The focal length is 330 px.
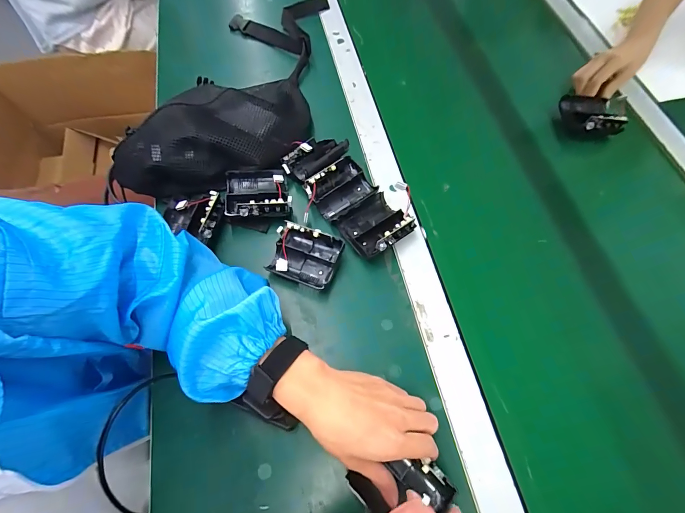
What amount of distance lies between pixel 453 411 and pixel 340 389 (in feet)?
0.45

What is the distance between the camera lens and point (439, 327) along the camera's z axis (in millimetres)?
381

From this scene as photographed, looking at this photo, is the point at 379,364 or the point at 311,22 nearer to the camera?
the point at 379,364

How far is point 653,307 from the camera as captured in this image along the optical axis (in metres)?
0.57

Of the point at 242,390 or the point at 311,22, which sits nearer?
the point at 242,390

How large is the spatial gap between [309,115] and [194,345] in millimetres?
365

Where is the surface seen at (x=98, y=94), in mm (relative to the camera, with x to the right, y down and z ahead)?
(-740, -492, 1009)

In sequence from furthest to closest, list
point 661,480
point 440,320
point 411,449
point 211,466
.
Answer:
point 661,480, point 440,320, point 211,466, point 411,449

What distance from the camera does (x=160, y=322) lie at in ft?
0.98

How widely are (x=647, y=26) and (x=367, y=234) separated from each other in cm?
58.3

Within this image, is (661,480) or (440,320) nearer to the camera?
(440,320)

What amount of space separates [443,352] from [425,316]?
44mm

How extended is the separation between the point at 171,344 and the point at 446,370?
275 millimetres

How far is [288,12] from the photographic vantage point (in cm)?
60.7

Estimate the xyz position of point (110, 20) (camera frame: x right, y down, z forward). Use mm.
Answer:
(-636, -647, 908)

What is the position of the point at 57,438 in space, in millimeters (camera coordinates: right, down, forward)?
(-191, 122, 223)

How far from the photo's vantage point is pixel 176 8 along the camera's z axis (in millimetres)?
688

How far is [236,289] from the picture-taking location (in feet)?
1.09

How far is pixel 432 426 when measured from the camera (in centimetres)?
31.0

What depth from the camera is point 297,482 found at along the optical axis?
0.32m

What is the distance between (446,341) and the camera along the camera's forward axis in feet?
1.23

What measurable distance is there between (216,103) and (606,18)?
90.4cm

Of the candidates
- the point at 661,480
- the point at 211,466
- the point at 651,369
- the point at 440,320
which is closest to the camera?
the point at 211,466
